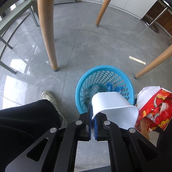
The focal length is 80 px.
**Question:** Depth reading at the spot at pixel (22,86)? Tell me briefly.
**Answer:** Approximately 537 mm.

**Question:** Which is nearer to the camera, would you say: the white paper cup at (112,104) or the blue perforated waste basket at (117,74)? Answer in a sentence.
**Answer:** It looks like the white paper cup is nearer.

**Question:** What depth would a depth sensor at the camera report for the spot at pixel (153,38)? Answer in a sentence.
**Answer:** I'd say 809 mm.

